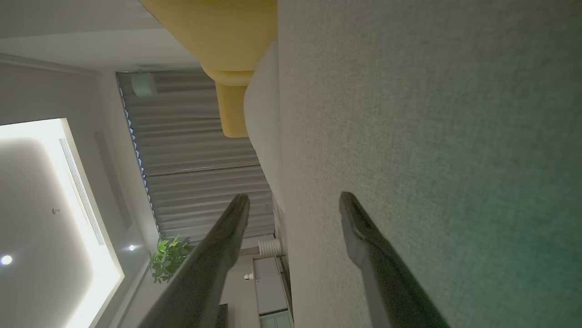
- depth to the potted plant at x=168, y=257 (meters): 3.2
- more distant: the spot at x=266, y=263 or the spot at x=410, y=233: spot at x=266, y=263
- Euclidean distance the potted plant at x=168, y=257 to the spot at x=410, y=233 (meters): 3.7
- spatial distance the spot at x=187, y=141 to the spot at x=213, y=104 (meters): 0.7
